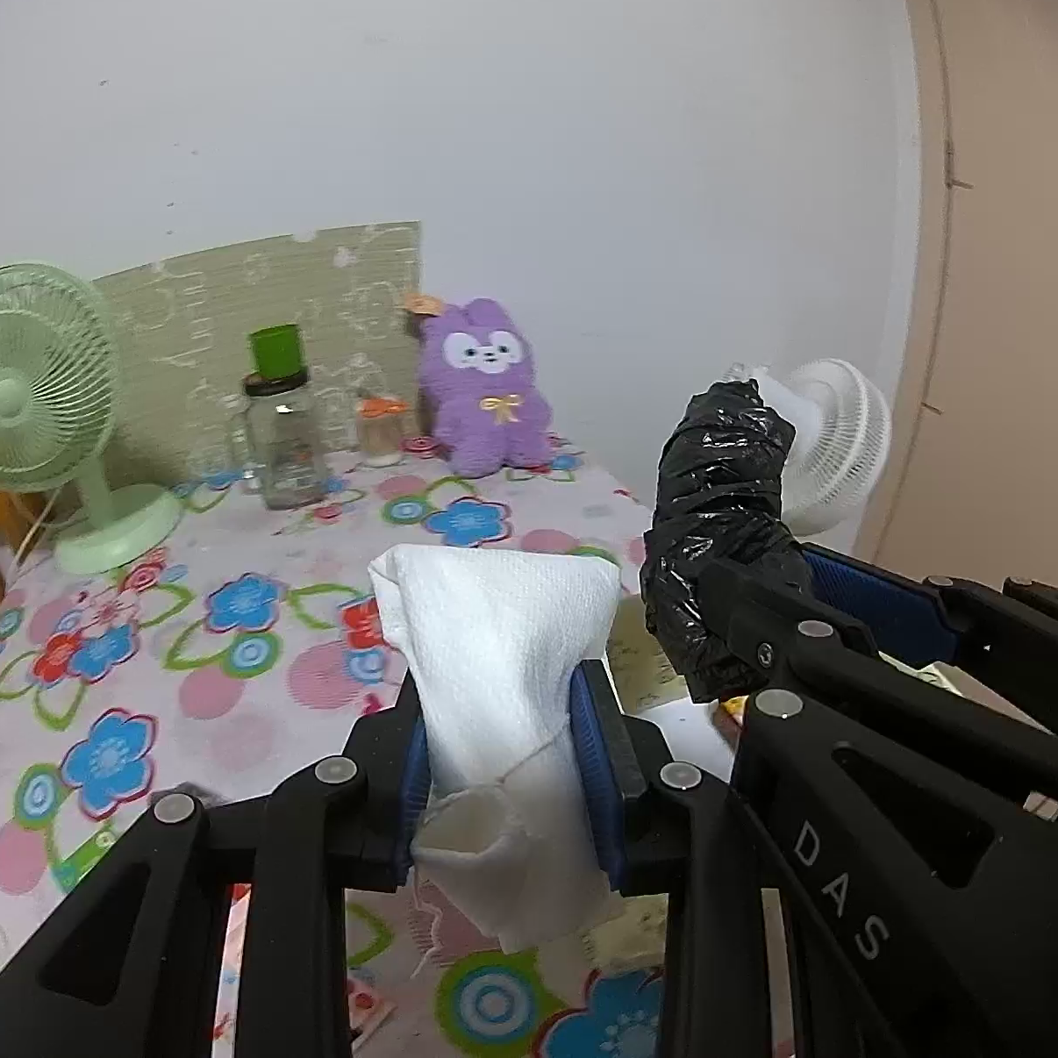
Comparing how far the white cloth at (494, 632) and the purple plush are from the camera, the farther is the purple plush.
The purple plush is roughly 11.9 cm across.
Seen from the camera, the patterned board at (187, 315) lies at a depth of 53.1 cm.
